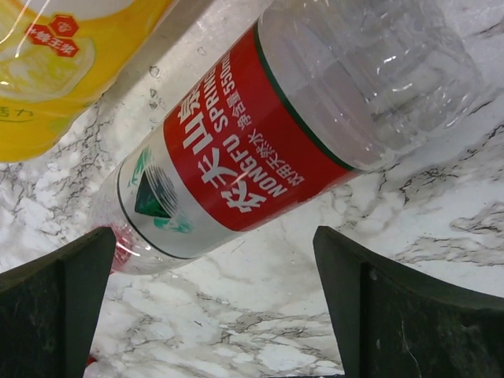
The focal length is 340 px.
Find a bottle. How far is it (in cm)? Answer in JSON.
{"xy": [344, 80], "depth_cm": 8.7}
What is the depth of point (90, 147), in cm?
21.7
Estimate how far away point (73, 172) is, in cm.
23.8
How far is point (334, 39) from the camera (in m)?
0.085
